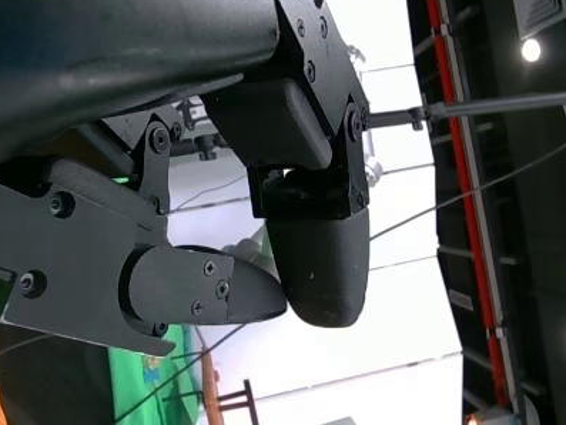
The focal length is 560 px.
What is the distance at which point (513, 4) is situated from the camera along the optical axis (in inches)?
119.81

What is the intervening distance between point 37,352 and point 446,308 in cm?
168.5

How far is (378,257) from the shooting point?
2.123 metres

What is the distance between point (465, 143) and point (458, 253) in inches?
38.26

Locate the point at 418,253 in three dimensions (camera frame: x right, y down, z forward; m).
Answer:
(0.518, 0.155, 2.133)

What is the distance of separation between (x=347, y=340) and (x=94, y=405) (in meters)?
1.396

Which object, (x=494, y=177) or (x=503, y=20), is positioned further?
(x=494, y=177)

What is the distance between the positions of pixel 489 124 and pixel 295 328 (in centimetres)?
236.1

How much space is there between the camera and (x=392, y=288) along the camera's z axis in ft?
7.060

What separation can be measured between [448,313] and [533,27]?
5.601 ft

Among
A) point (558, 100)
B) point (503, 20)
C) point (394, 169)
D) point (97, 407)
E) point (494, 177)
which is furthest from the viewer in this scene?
point (494, 177)

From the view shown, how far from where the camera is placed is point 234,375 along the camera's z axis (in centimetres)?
207.1

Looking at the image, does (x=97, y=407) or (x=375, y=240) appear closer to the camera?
(x=97, y=407)

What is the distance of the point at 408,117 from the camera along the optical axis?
913 millimetres

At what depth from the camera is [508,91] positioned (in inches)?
128.51

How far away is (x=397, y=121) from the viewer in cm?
91.2

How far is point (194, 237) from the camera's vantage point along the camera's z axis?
2005 millimetres

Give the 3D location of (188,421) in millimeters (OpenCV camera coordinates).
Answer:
(-197, 437, 1170)

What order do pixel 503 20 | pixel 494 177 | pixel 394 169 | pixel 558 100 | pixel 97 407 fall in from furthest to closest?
pixel 494 177, pixel 503 20, pixel 394 169, pixel 558 100, pixel 97 407

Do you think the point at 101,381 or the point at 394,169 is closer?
the point at 101,381

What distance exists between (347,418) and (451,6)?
2.866 meters

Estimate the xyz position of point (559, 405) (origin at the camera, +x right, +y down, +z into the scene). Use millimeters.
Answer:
(1795, 1254, 3575)

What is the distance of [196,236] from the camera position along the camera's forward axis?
200.4 cm
